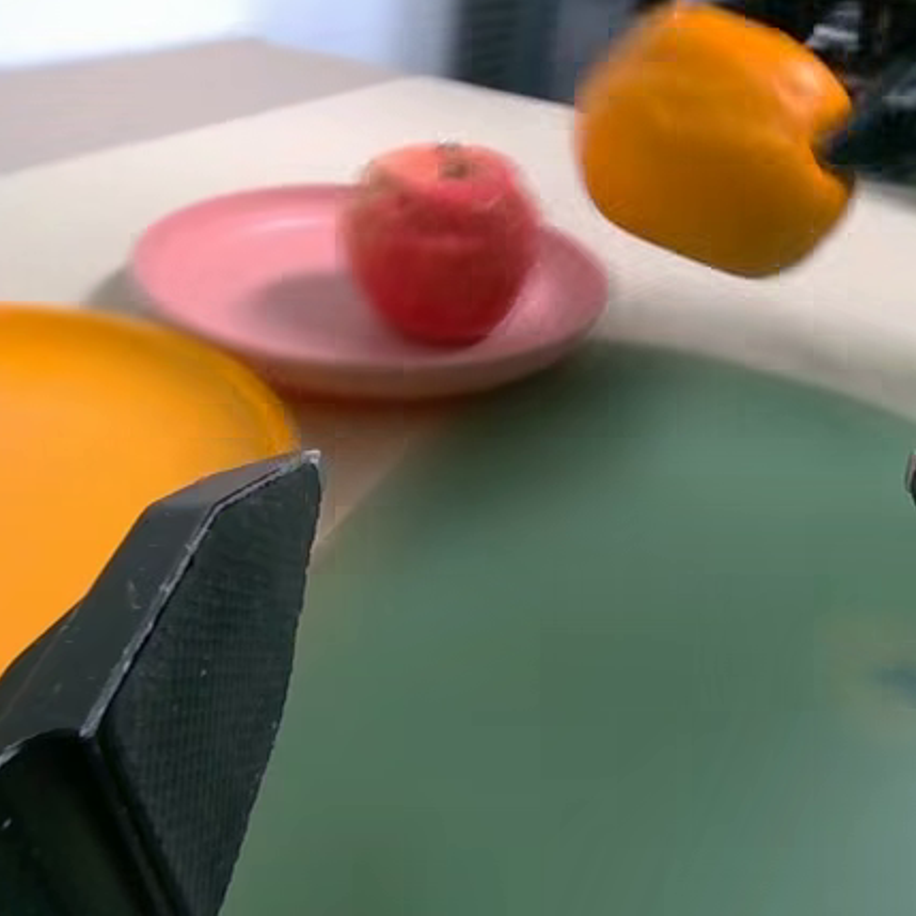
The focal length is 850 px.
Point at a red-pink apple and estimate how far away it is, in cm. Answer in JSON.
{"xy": [438, 235], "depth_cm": 30.5}
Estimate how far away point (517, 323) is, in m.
0.353
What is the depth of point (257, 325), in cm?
32.5
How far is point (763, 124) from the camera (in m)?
0.212
